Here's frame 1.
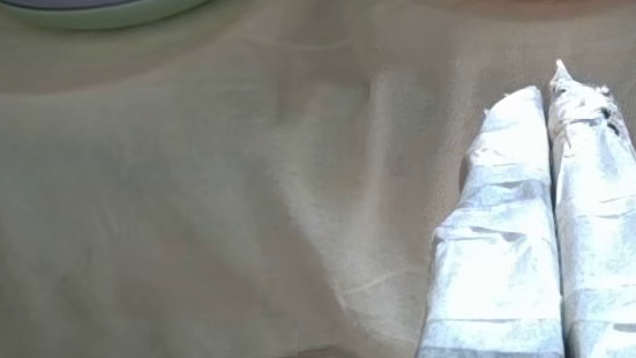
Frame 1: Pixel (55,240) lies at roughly 49 centimetres from the camera.
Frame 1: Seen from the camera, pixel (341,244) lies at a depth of 43 centimetres.
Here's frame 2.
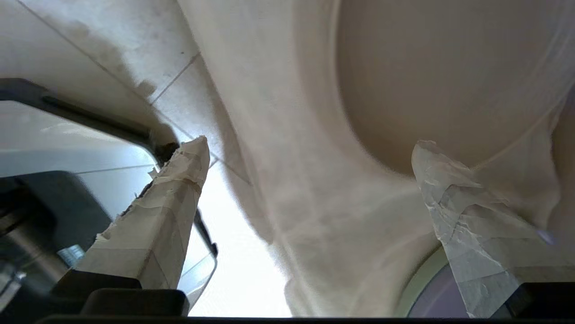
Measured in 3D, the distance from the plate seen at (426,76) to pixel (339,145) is 7 centimetres.
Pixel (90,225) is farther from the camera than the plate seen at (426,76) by 22 centimetres.
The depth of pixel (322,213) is 22 centimetres.
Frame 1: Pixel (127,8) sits 44 centimetres from the camera.
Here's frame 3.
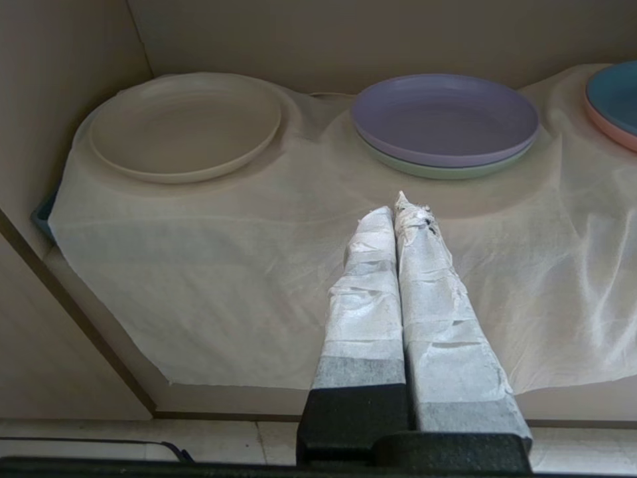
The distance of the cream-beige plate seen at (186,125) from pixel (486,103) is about 34 centimetres.
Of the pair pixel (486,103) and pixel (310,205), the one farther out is pixel (486,103).
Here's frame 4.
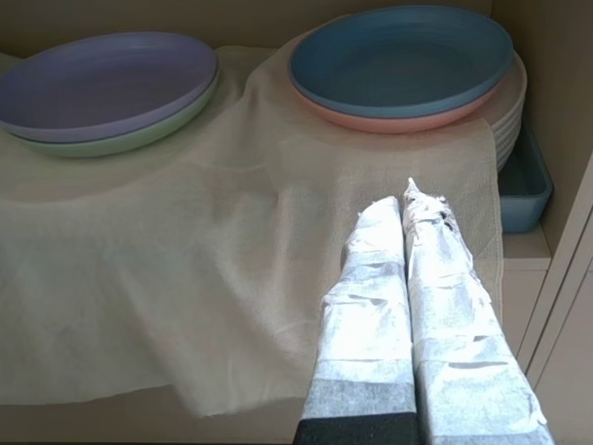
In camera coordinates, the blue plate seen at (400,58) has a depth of 50 centimetres.
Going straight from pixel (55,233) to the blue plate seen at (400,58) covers 34 centimetres.
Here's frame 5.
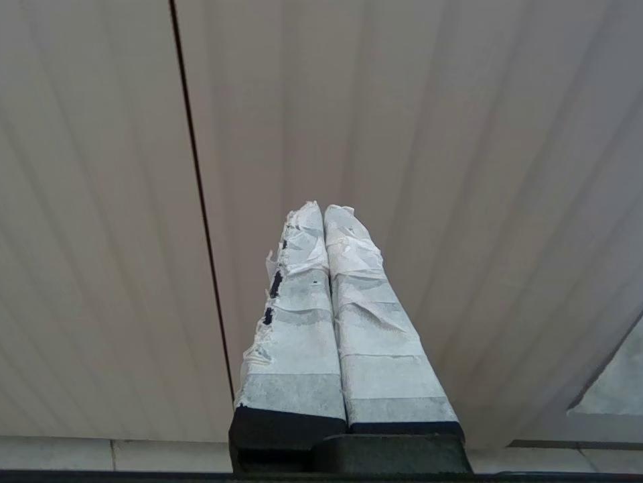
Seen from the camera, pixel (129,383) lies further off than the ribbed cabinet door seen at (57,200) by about 19 centimetres.
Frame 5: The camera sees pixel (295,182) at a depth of 31 centimetres.
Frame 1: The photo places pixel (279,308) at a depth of 48 centimetres.
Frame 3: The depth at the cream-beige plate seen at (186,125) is 50 centimetres.
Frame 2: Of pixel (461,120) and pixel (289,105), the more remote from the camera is pixel (461,120).
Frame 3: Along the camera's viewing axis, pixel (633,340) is 42 centimetres out.
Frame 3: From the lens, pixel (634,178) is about 38 centimetres away.
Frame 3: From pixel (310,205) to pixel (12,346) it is 42 centimetres.
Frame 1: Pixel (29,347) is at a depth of 59 centimetres.
